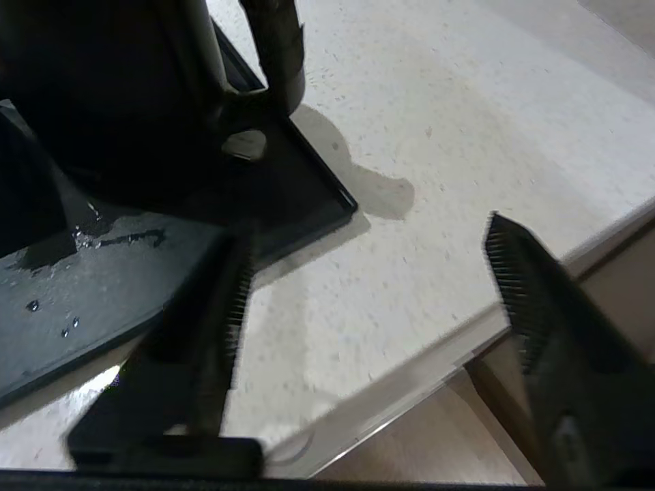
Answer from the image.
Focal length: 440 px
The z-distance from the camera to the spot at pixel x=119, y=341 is ten inches.
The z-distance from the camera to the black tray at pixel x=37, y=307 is eleven inches.
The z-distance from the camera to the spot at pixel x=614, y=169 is thirteen inches.
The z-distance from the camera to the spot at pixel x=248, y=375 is ten inches.
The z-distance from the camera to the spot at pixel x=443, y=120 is fourteen inches.
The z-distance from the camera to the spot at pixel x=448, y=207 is twelve inches.
